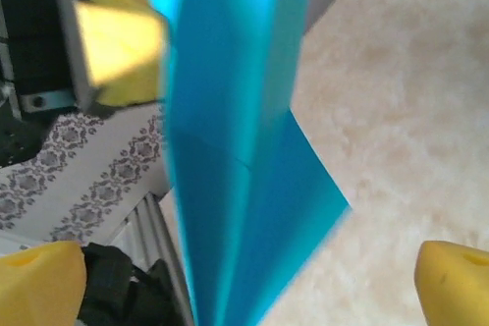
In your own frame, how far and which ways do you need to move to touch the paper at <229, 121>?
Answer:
left: 0.006 m, up: 0.023 m, forward: 0.029 m
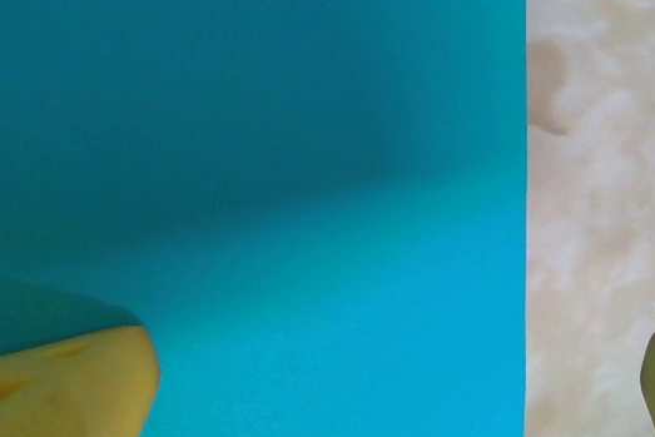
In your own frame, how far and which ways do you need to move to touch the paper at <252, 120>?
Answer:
left: 0.028 m, up: 0.039 m, forward: 0.022 m
